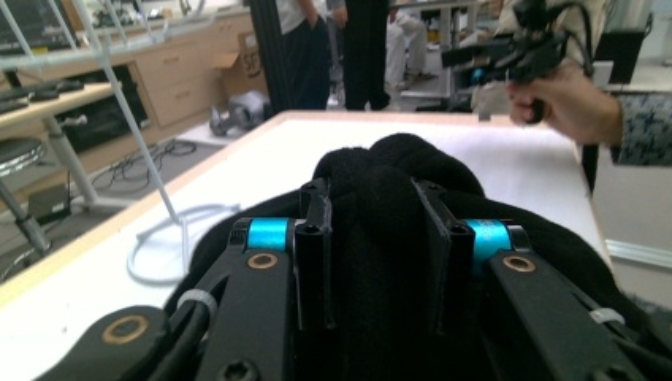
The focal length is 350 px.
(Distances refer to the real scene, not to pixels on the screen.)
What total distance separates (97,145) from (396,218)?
9.577ft

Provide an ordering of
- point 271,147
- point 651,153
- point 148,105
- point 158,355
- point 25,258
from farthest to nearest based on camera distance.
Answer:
1. point 148,105
2. point 25,258
3. point 271,147
4. point 651,153
5. point 158,355

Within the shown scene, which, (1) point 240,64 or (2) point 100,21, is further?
(1) point 240,64

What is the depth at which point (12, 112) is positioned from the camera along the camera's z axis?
3.953ft

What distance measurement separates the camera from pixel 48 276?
0.366 metres

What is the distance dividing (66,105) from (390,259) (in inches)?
64.80

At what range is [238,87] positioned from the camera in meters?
3.078

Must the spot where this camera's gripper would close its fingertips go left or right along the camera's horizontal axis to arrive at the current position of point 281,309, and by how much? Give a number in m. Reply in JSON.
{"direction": "left", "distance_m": 0.019}

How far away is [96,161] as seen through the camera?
2407 millimetres

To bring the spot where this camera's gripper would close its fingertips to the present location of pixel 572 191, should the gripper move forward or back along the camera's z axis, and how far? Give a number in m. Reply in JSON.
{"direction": "forward", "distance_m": 0.269}

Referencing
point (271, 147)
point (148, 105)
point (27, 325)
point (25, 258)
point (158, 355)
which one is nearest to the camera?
point (158, 355)

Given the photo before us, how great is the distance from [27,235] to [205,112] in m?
2.096

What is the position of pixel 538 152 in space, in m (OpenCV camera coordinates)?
(0.278, -0.054, 0.471)

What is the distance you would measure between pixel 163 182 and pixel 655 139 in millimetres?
2244

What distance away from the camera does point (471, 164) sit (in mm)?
462

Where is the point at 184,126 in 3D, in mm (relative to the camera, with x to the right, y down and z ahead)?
(-1309, -555, 2961)

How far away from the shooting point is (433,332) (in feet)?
0.264

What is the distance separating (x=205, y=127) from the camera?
296.6 cm

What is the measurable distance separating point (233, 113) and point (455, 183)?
8.613 feet

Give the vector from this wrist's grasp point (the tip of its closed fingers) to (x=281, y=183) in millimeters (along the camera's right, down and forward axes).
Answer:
(-86, -18, 368)

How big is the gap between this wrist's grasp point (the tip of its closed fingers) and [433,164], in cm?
3.7

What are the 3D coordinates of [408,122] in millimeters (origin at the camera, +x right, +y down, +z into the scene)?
(130, -122, 623)

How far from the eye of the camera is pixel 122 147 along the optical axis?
2.551 meters

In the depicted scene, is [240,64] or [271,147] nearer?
[271,147]

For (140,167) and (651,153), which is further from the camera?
(140,167)

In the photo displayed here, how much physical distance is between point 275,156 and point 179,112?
8.858 feet

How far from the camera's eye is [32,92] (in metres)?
1.391
